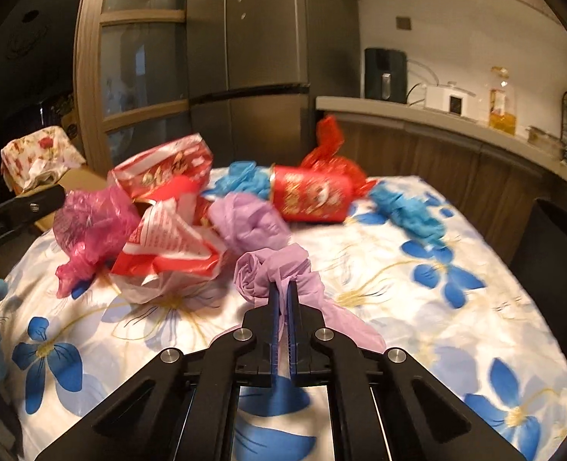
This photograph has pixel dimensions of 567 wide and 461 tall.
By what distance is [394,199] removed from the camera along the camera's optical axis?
25.0cm

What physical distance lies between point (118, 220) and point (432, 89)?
1131mm

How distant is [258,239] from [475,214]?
838 millimetres

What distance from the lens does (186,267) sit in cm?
13.7

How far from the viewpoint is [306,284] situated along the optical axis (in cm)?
12.6

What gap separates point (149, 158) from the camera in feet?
0.919

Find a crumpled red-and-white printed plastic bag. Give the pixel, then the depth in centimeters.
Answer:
[170,237], 13.9 centimeters

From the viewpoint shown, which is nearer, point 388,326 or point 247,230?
point 388,326

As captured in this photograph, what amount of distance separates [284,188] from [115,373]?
20.5 centimetres

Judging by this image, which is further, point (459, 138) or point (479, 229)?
point (479, 229)

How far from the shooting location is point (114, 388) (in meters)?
0.090

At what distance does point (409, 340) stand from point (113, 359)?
8.00 inches

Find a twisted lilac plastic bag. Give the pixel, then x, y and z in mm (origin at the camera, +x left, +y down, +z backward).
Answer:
[270, 272], at (7, 22, -124)

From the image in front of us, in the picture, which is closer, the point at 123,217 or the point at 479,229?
the point at 123,217

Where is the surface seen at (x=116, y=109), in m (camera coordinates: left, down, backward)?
(0.816, -0.596, -0.809)

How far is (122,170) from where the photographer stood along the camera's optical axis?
0.254 meters

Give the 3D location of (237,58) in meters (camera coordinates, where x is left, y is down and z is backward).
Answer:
(0.189, -0.710, -0.754)

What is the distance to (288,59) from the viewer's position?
65.7cm

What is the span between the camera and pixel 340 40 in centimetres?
80.3
